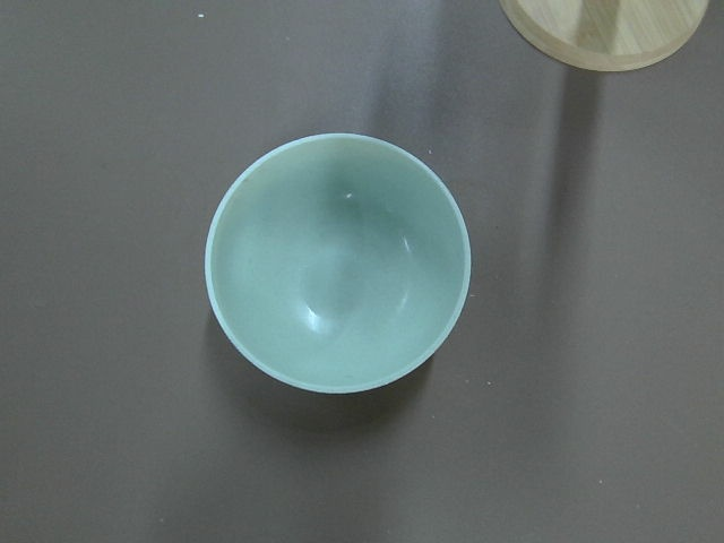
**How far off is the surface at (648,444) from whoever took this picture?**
0.304 m

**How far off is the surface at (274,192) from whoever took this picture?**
0.293 m

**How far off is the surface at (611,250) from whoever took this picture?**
0.327 m

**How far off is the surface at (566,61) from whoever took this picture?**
0.351 m

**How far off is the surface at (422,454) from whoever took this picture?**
0.301 m

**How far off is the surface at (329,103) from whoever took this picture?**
0.344 m

